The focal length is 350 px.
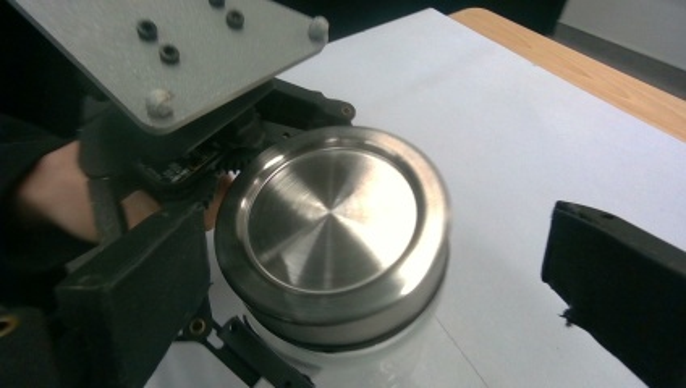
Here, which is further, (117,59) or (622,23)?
(622,23)

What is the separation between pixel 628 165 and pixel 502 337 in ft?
0.692

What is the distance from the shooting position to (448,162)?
332 millimetres

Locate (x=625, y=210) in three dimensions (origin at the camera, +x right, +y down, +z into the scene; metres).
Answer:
(0.231, 0.013, 0.283)

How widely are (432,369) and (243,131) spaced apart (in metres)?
0.186

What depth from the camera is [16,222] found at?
17.7 centimetres

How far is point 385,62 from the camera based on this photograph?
1.453 ft

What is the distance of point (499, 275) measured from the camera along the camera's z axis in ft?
0.843

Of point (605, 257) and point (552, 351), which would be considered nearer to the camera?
point (605, 257)

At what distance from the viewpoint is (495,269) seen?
0.260 meters

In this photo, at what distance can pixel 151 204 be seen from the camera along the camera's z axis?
127 mm

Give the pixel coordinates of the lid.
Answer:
(330, 219)

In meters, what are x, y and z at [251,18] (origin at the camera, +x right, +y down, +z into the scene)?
(-0.024, -0.047, 0.094)

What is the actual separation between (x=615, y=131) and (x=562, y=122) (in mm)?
48

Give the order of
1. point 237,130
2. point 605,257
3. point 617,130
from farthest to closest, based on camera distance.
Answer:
point 617,130 → point 237,130 → point 605,257

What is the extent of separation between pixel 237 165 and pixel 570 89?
15.73 inches

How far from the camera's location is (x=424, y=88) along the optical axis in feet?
1.329

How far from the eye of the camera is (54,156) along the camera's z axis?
0.175 metres
